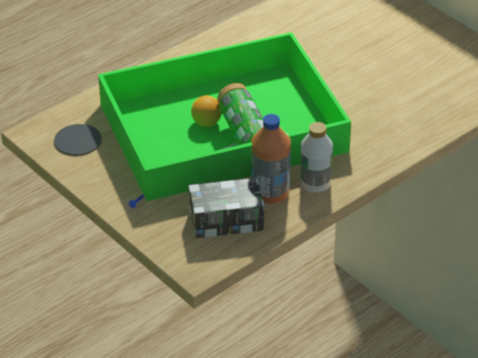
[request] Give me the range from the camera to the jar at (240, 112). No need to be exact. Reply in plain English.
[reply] From the lens, the jar at (240, 112) is about 3.0 m away.
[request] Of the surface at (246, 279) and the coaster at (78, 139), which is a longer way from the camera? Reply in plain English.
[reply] When the surface at (246, 279) and the coaster at (78, 139) are compared by camera distance, the farther is the surface at (246, 279).
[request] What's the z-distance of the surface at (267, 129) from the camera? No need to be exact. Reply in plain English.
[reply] Judging by eye, the surface at (267, 129) is 2.8 m from the camera.
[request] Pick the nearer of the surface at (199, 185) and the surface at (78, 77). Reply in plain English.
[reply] Between the surface at (199, 185) and the surface at (78, 77), the one more in the foreground is the surface at (199, 185).
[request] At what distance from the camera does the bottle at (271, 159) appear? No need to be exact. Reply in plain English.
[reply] From the viewpoint of this photo, the bottle at (271, 159) is 2.8 m away.
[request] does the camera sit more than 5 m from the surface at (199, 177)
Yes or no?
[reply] No
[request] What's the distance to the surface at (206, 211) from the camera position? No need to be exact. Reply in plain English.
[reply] The camera sees the surface at (206, 211) at a depth of 2.8 m.
